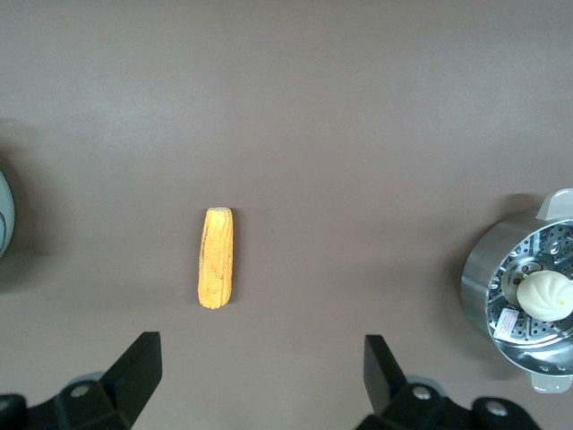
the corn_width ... 4.8cm
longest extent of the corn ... 15.6cm
